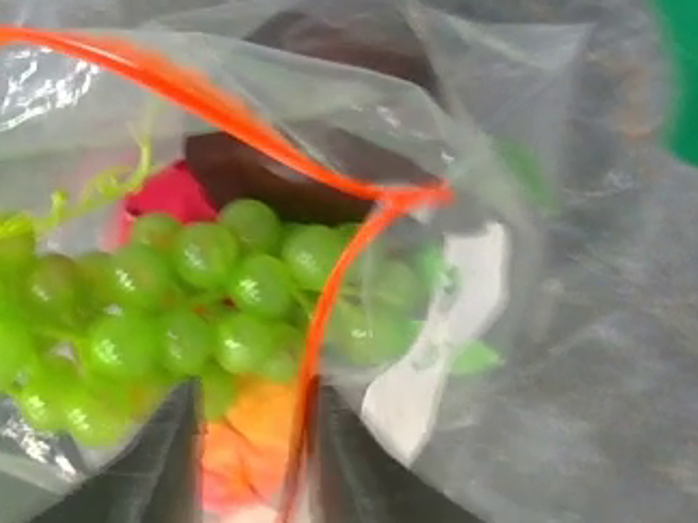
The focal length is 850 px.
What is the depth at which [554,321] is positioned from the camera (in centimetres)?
36.1

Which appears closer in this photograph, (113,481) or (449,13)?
(113,481)

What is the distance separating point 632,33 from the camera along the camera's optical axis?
36.2 centimetres

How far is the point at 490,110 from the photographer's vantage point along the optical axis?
0.375 meters

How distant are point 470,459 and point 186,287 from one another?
17.4 centimetres

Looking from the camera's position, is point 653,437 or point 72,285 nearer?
point 72,285

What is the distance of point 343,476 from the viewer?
0.101 metres

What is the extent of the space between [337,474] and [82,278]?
156 millimetres

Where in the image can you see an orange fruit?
[253, 416]

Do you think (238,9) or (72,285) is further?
(238,9)

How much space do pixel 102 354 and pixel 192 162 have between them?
0.224 feet

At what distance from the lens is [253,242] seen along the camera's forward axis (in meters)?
0.254

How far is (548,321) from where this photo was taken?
36.2 cm

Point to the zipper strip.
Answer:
(302,440)

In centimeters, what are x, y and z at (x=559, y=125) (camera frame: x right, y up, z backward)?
(8.7, 5.7, -36.7)

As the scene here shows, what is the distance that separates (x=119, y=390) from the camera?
236 mm

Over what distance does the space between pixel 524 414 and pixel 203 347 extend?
0.172 metres

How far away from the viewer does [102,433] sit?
9.21 inches

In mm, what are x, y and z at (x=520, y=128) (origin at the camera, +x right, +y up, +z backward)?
(72, 57, -371)
